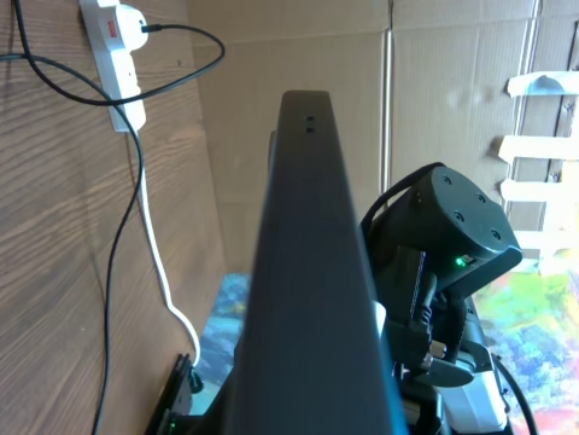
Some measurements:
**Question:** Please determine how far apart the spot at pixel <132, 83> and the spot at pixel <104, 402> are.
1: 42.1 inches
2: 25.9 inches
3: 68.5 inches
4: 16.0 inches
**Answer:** 4: 16.0 inches

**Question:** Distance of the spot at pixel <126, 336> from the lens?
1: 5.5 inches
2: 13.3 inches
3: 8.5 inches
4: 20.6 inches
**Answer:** 4: 20.6 inches

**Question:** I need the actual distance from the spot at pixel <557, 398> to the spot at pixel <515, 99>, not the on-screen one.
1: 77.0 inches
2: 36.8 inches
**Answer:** 2: 36.8 inches

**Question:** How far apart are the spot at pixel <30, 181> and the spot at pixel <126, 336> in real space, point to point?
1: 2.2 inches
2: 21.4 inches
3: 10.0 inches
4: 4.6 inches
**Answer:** 3: 10.0 inches

